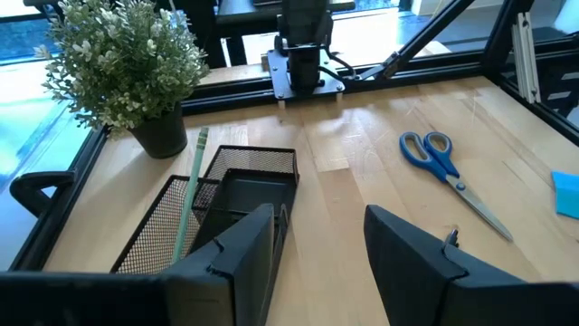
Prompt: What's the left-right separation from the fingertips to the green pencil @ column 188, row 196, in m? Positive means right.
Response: -0.106

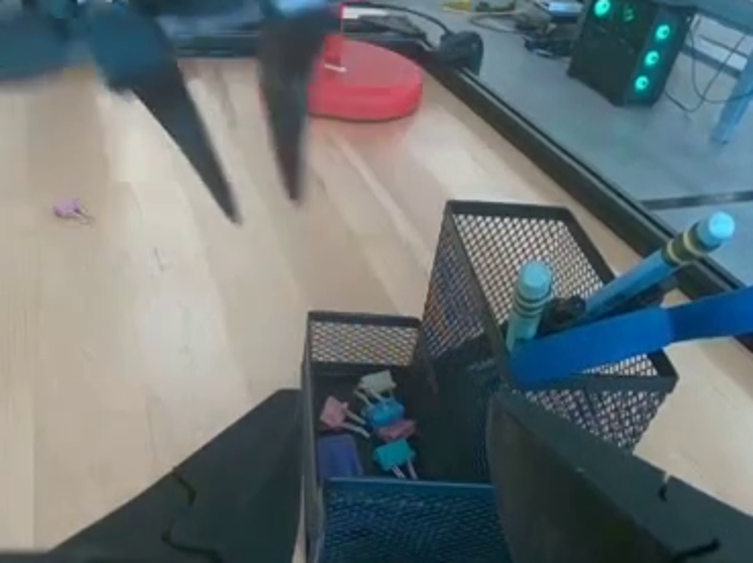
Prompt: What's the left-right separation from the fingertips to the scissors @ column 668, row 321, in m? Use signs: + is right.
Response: 0.076

